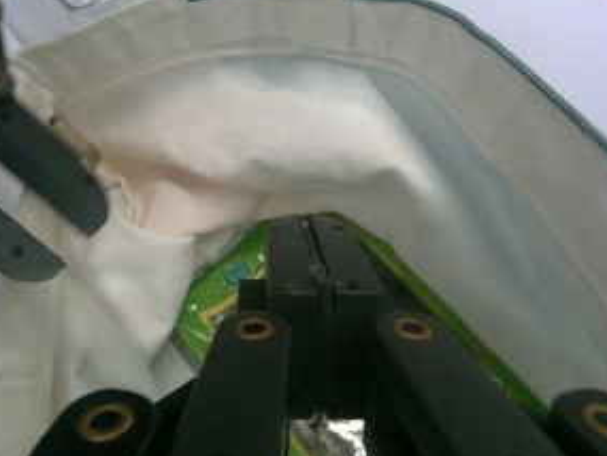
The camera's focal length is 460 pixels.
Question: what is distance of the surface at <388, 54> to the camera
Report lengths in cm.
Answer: 16.2 centimeters

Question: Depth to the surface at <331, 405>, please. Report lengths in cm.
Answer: 8.0 centimeters

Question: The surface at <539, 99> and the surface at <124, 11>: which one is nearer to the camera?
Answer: the surface at <539, 99>

